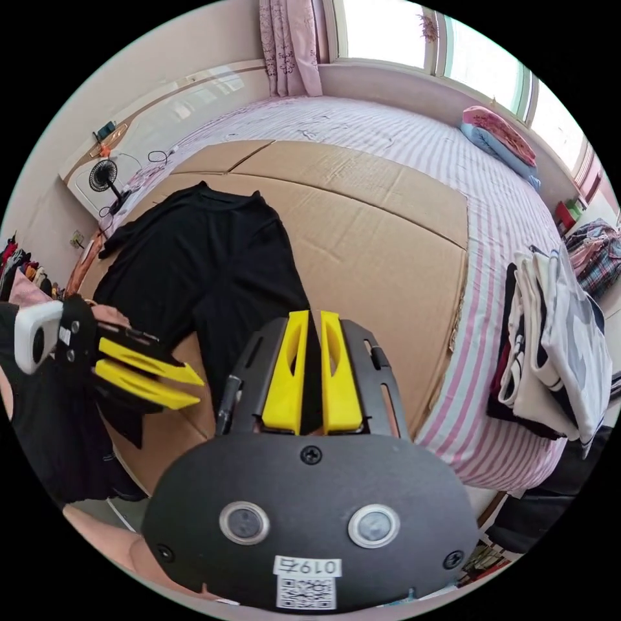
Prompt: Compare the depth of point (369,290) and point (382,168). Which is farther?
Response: point (382,168)

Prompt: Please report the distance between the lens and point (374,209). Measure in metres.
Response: 0.294 m

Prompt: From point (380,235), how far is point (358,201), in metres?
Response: 0.096 m

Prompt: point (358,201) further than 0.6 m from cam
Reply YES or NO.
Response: NO

